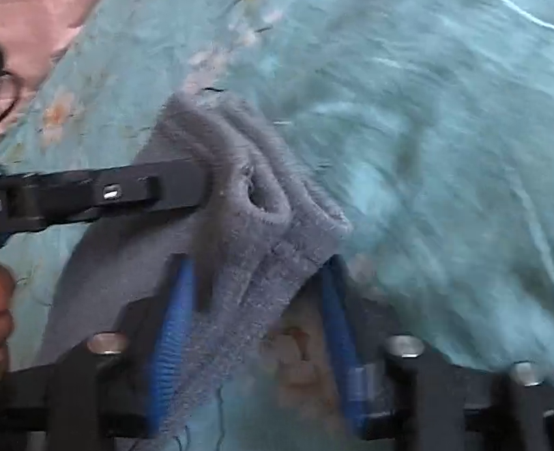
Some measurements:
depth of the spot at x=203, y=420 Approx. 14.2 cm.
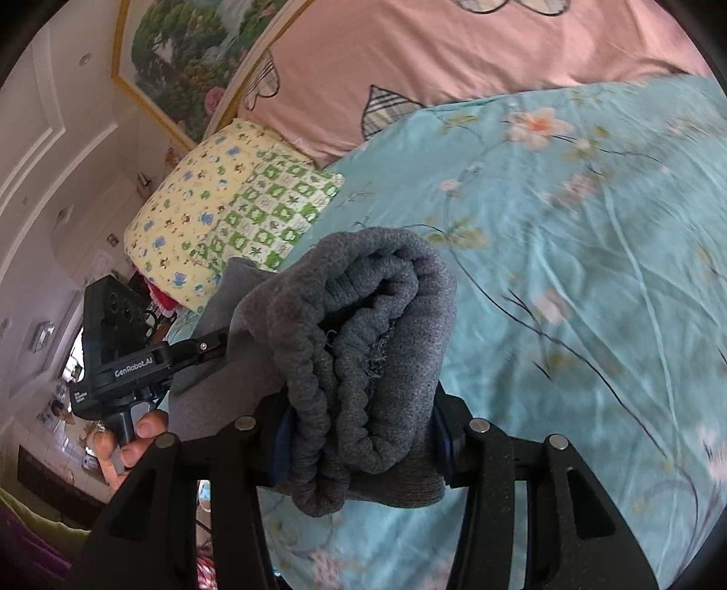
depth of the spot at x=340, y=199 Approx. 54.9 cm.
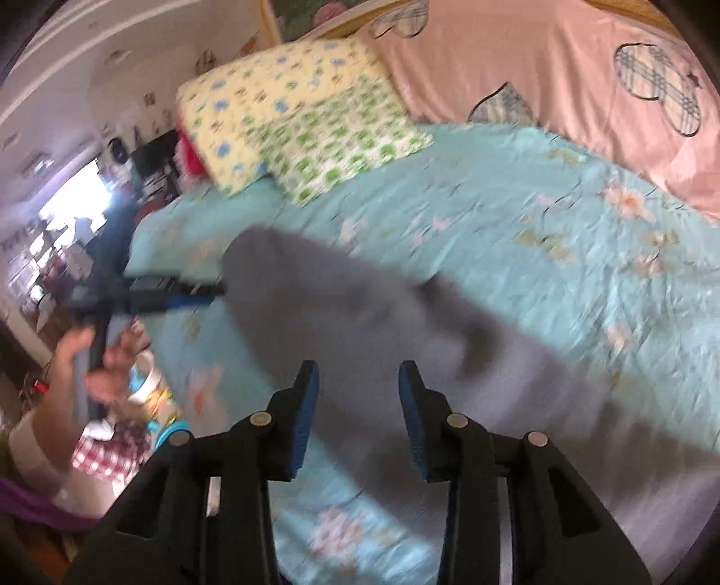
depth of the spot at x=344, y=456 Approx. 16.7 cm.
